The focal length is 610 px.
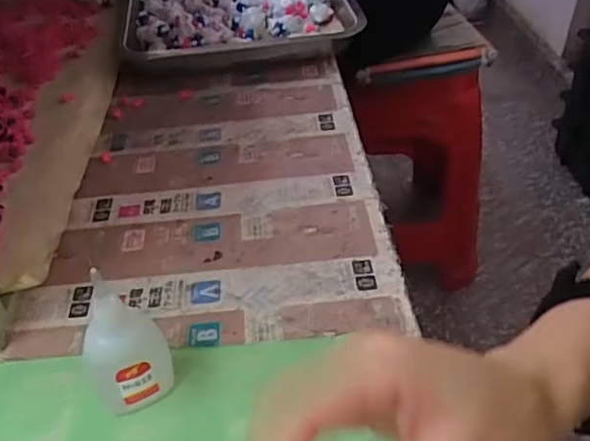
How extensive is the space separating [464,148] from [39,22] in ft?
2.641

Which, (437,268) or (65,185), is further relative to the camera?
(437,268)

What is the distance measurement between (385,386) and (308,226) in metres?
0.253

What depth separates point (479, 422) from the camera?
0.204 meters

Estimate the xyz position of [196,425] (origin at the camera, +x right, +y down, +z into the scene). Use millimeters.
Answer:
(-54, 112, 331)

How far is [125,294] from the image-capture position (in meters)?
0.406

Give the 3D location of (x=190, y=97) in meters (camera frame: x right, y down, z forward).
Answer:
(-0.104, -0.123, 0.596)

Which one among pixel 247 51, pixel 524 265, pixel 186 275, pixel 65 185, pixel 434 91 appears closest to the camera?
pixel 186 275

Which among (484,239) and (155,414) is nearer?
(155,414)

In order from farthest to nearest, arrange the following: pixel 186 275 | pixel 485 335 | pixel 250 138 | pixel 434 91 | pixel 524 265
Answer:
pixel 524 265, pixel 485 335, pixel 434 91, pixel 250 138, pixel 186 275

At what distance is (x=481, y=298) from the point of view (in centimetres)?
137.8

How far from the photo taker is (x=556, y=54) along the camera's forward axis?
1.995m

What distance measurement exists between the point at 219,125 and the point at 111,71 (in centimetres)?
17.0

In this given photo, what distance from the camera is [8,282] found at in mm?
384

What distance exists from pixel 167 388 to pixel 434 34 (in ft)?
3.206

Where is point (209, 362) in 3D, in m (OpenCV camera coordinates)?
(-0.051, 0.084, 0.360)

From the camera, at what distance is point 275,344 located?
14.34 inches

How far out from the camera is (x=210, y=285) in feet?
1.333

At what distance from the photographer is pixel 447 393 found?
20.6cm

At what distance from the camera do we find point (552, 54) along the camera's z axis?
200.0cm

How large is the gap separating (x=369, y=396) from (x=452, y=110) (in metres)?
1.021

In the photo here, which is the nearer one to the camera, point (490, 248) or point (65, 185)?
point (65, 185)

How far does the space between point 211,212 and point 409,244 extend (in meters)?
0.914
